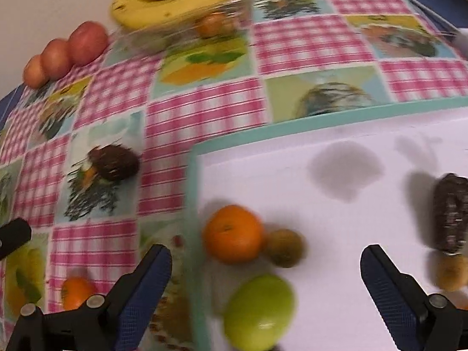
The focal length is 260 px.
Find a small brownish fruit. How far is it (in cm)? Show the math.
Location: (285, 247)
Endpoints: (263, 242), (305, 253)
Size in the image = √((305 - 263)² + (253 - 242)²) = 43 px
Physical size ≈ 2.6 cm
Depth = focal length × physical size / size in the image = 260 × 2.6 / 43 = 15.7 cm
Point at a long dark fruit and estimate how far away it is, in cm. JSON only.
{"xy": [453, 218], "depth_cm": 13.7}
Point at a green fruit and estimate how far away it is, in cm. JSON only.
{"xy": [259, 312], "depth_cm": 12.4}
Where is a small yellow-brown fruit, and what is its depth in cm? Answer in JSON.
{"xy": [453, 270], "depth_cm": 12.9}
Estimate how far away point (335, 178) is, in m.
0.189
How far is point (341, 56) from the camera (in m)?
0.237
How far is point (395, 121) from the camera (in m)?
0.193
